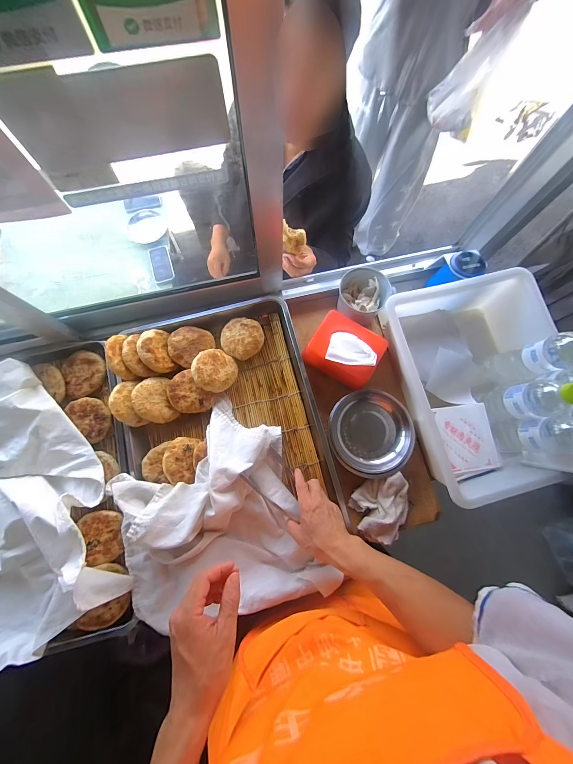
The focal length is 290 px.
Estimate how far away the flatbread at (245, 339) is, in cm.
64.4
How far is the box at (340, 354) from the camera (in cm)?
62.3
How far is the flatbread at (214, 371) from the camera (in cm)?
60.7
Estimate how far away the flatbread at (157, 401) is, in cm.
58.8
